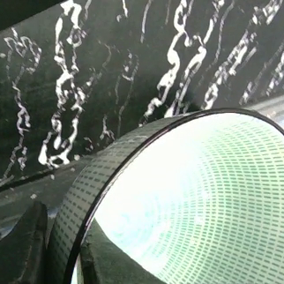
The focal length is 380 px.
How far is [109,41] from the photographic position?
334mm

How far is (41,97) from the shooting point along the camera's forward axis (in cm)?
31.6

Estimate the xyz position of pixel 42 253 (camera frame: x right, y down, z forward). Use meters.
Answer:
(-0.028, 0.032, 0.105)

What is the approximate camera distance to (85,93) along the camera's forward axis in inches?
13.88

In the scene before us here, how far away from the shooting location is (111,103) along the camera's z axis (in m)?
0.391

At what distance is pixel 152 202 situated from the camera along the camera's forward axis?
0.525ft

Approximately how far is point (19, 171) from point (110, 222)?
0.231 meters

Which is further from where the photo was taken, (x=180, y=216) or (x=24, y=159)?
(x=24, y=159)

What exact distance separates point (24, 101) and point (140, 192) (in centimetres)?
18.6

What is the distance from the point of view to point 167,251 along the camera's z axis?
16.8 centimetres

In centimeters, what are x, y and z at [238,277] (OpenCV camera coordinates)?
(4.0, 5.8, 16.9)

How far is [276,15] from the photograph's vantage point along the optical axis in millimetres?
509

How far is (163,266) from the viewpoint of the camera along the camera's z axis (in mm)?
168

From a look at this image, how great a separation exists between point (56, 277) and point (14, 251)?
0.020 meters

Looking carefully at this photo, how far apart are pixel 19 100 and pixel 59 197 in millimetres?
166

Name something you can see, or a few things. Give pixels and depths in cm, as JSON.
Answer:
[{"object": "bowl", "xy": [203, 196], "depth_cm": 16.7}]

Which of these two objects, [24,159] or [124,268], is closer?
[124,268]

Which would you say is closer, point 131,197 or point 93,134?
point 131,197
